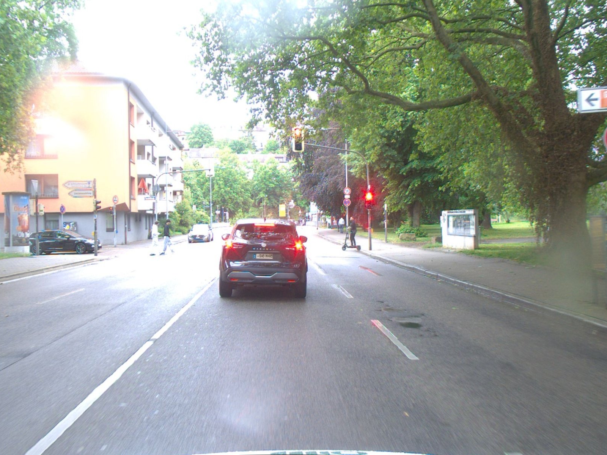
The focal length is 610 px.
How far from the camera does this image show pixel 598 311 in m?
10.3

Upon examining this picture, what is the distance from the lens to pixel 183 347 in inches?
301

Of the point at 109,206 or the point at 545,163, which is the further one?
the point at 109,206

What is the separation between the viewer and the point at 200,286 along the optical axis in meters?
14.9

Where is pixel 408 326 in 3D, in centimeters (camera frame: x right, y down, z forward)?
(160, 144, 941)

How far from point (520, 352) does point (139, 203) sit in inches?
1794

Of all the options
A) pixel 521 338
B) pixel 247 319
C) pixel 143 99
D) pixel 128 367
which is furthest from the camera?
pixel 143 99

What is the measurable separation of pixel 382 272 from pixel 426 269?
1492 millimetres

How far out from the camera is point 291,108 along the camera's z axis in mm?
27192

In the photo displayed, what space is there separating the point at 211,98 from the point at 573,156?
1254 centimetres

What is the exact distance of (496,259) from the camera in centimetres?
2151

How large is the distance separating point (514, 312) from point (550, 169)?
37.3 feet

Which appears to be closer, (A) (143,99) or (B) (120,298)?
(B) (120,298)

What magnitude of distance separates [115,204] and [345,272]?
27.4 meters

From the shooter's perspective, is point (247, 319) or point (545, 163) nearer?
point (247, 319)

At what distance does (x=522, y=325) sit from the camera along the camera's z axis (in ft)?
31.7

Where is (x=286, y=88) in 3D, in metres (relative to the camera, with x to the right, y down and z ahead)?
(-0.67, -5.14, 23.77)

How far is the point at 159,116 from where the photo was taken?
6030 cm

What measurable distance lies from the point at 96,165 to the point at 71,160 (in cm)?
182

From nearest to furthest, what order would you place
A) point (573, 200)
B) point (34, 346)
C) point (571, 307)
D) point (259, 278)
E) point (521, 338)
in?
point (34, 346)
point (521, 338)
point (571, 307)
point (259, 278)
point (573, 200)

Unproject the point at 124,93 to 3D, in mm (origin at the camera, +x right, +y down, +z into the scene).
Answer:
(-13139, -9340, 44483)

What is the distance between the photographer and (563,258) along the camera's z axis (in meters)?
19.0

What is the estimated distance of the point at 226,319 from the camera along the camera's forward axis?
976 cm
